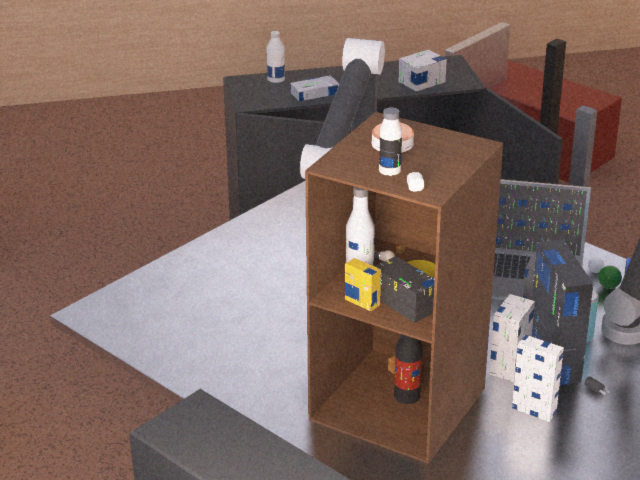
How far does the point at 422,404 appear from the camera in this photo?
300.2cm

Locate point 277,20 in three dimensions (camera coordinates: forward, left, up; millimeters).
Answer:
(6500, 207, 1071)

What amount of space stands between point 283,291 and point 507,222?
621 mm

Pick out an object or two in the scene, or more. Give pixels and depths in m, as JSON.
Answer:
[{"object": "box", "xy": [537, 377], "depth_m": 2.916}]

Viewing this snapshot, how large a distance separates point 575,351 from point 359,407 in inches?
19.97

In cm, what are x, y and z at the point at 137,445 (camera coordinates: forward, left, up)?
(211.7, 29.0, -32.7)

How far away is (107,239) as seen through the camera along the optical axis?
538.0cm

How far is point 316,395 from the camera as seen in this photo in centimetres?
295.6

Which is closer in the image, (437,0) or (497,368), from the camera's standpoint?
(497,368)

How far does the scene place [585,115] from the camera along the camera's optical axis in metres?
4.396

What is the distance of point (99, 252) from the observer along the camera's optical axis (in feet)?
17.375

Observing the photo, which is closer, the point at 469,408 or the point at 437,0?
the point at 469,408

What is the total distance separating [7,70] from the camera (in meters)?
6.346

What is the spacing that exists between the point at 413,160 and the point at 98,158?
351.4 cm

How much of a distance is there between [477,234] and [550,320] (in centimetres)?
42.3

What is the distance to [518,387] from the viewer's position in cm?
295.9

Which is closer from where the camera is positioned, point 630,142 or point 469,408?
point 469,408

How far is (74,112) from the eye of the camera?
637.1 centimetres
